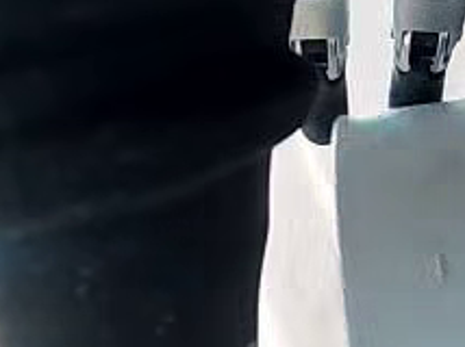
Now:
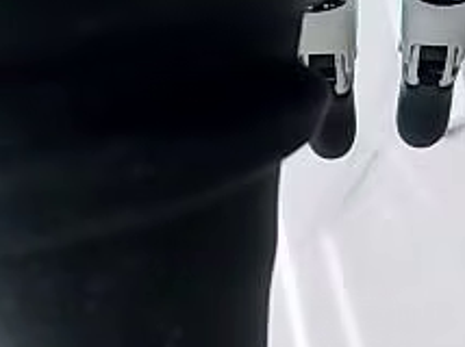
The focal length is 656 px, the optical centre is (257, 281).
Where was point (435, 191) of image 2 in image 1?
out of view
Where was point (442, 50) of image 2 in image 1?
on the gripper
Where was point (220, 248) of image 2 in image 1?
on the gripper
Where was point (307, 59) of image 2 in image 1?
on the gripper
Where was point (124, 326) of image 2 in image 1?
on the gripper
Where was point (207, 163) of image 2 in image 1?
on the gripper
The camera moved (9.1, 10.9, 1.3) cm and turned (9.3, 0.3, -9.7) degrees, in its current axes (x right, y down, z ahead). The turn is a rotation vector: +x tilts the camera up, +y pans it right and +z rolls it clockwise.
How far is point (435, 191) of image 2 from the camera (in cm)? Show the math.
Match in image 1: out of view, so can't triangulate
Depth ≈ 62.6 cm
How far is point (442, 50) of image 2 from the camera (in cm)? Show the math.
Match in image 1: it moves with the camera, so can't triangulate
Depth ≈ 15.9 cm
